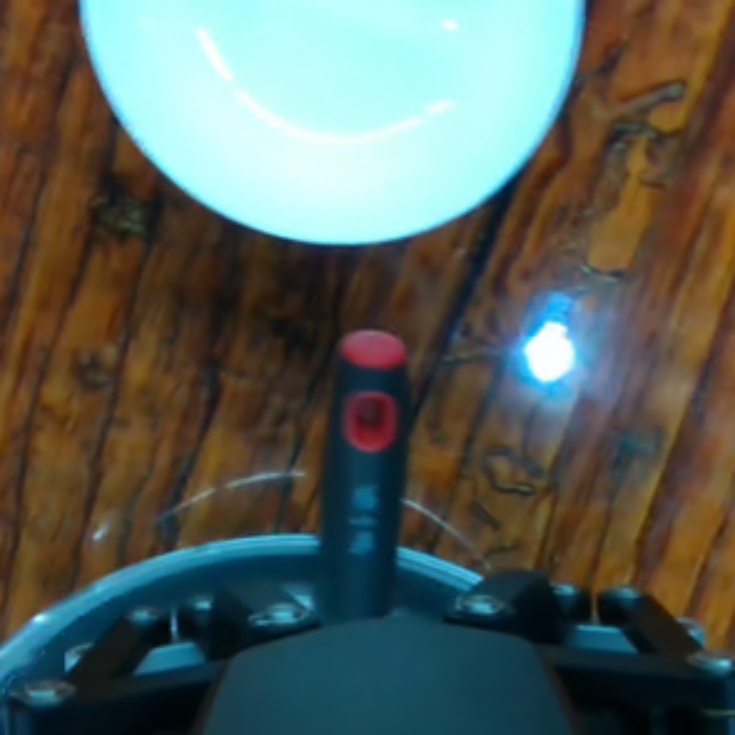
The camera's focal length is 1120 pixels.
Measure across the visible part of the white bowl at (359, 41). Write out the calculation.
Actual span ≈ 15.5 cm
Opposite edges: (88, 41), (579, 41)
Apparent span = 579 - 88 = 491 px
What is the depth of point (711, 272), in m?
0.454
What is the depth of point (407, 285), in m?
0.442
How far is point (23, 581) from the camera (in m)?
0.443
